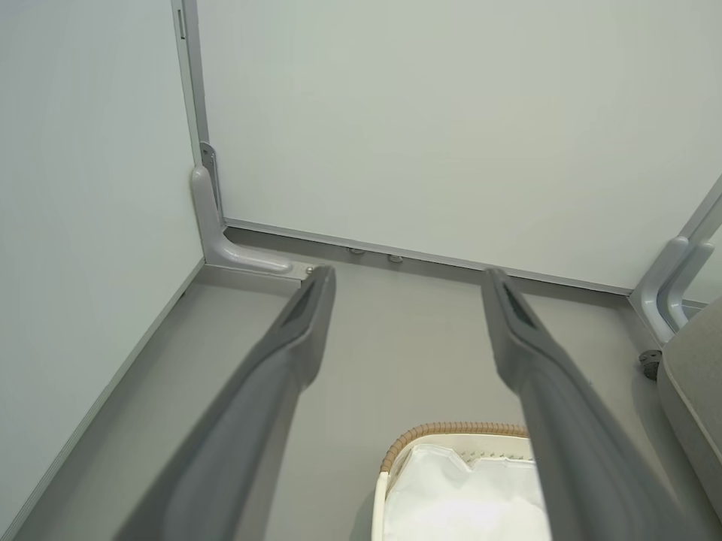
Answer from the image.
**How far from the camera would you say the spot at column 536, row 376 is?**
2.8 in

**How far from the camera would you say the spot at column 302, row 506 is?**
18.9 in

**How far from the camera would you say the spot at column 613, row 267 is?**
29.5 in

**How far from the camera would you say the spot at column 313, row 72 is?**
23.1 in

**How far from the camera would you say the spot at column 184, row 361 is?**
24.4 in

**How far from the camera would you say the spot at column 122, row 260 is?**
18.3 in

